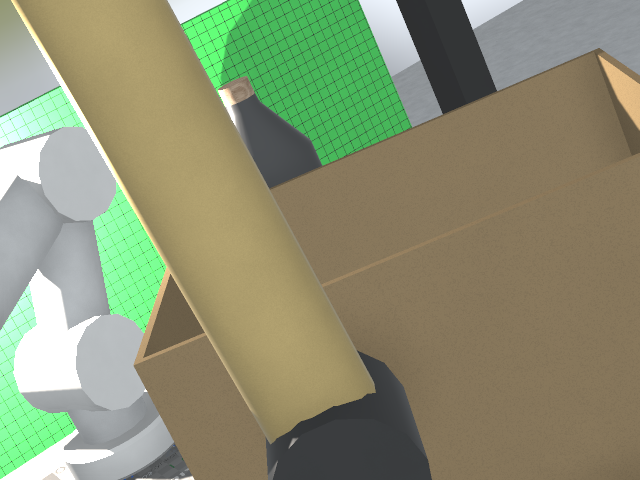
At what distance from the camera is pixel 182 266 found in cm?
63.9

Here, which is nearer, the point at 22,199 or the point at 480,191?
the point at 480,191

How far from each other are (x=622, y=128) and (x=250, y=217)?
50.1 cm

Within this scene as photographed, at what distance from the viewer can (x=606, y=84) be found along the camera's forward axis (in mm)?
1010

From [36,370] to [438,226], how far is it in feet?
1.39

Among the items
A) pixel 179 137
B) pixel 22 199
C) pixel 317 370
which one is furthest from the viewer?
pixel 22 199

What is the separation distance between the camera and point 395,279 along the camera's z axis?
0.76 metres

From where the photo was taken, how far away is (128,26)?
59.3cm

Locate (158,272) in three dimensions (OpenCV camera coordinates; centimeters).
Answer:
(-18.9, 3.8, 137.2)

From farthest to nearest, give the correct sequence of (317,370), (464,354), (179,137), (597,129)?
(597,129)
(464,354)
(317,370)
(179,137)

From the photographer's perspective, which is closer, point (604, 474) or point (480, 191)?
point (604, 474)

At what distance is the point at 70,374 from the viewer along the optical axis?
1.12m

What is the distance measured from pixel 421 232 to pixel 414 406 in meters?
0.30

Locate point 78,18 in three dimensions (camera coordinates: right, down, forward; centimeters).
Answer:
(-12.1, -11.1, 58.8)

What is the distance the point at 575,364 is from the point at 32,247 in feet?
1.79

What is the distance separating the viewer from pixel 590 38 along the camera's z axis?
5.05 metres

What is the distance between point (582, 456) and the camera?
0.80 metres

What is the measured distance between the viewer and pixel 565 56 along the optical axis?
4950 mm

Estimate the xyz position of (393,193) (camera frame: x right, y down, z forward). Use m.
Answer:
(0.065, -0.041, 1.042)

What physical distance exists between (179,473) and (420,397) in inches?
16.23

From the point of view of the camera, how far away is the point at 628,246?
2.458 feet

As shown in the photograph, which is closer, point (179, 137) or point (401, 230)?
point (179, 137)

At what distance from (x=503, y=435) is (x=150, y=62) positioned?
361 millimetres
